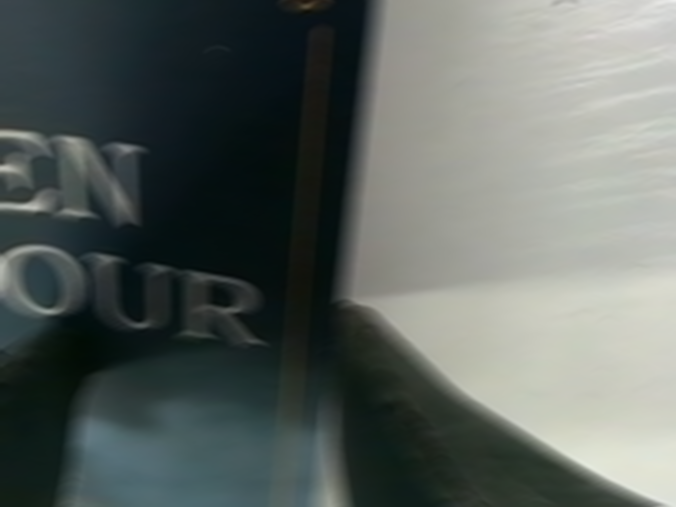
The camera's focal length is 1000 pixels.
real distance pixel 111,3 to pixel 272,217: 31 millimetres.
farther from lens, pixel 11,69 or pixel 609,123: Pixel 609,123.
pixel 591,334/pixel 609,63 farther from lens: Pixel 591,334.
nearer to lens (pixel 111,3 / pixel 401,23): Pixel 111,3.
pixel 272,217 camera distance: 114 millimetres.
